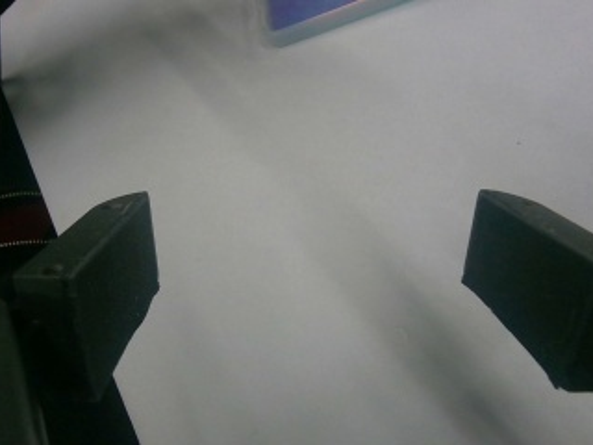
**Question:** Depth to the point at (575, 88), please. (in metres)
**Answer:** Roughly 0.160 m.

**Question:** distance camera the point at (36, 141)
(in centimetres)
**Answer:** Roughly 27.6 cm.

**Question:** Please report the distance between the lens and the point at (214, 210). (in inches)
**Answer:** Roughly 7.5 in.

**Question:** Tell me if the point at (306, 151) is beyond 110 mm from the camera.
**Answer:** Yes.

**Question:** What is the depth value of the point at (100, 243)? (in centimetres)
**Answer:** Roughly 7.6 cm.

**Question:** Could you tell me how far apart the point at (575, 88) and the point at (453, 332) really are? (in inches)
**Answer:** Roughly 4.3 in.

